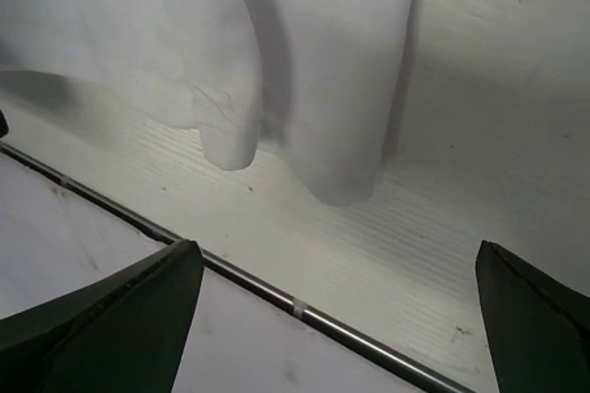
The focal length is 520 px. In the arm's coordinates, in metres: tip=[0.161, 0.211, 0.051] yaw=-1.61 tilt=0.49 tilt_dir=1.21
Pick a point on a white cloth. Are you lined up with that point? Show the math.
White cloth: at (235, 1)
Where the gripper would land: (395, 172)
Error right in the picture ≈ -0.051 m
Error up in the picture ≈ 0.053 m
Picture right, in the arm's axes = (cos(yaw), sin(yaw)) = (cos(-1.61), sin(-1.61)) = (-0.039, -0.999)
Picture up, in the arm's axes = (-sin(yaw), cos(yaw)) = (0.999, -0.039)
Move = error right · picture right + error up · picture up = -0.051 · (-0.039, -0.999) + 0.053 · (0.999, -0.039) = (0.055, 0.049) m
Target = tip + move = (0.161, 0.211) + (0.055, 0.049) = (0.216, 0.260) m
Length of the move = √(0.055² + 0.049²) = 0.074 m
Lined up (within 0.02 m)? 0.074 ≥ 0.02, so no
